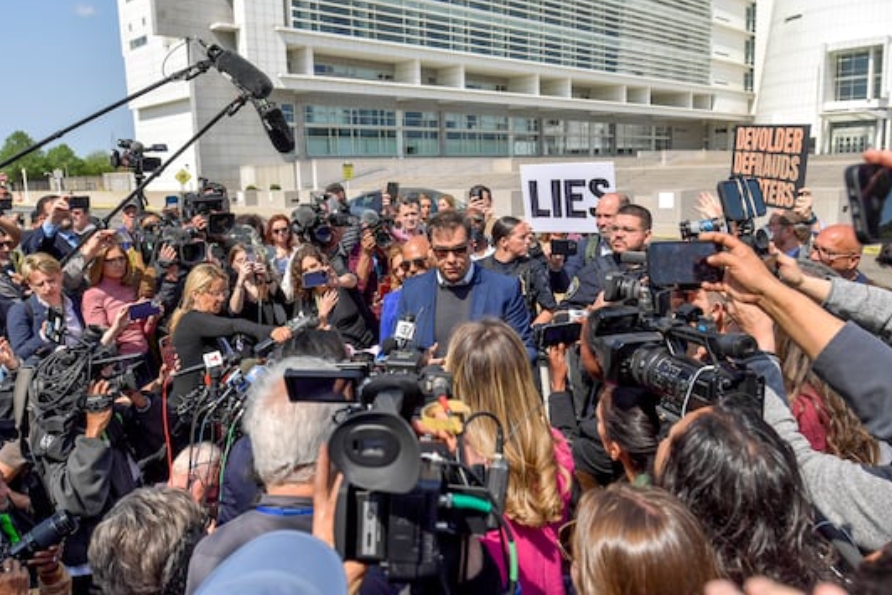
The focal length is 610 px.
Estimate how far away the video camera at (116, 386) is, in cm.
285.2
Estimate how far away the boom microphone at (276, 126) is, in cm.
384.6
